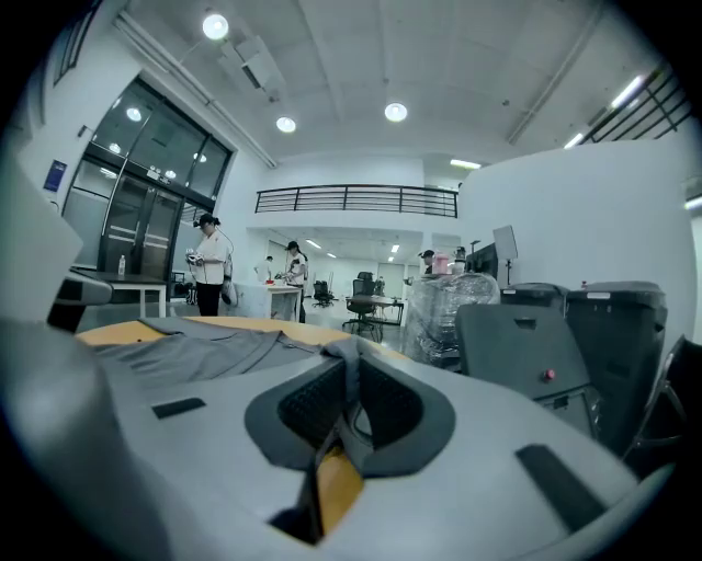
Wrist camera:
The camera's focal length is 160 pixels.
please estimate depth for the spot at pixel (337, 162)
Answer in centimetres. Number only.
Answer: 456
From the camera, how far is the spot at pixel (222, 229) (centimetres)? Number only.
Answer: 381
The spot at pixel (222, 229) is how far from the spot at pixel (236, 275) (centimetres)? Number only.
Answer: 147
